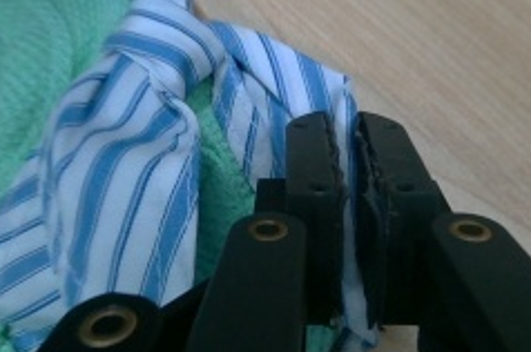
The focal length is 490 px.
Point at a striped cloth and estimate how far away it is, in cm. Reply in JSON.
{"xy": [90, 235], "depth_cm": 9.4}
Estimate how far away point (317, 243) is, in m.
0.071
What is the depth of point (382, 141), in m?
0.084
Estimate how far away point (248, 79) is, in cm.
10.0
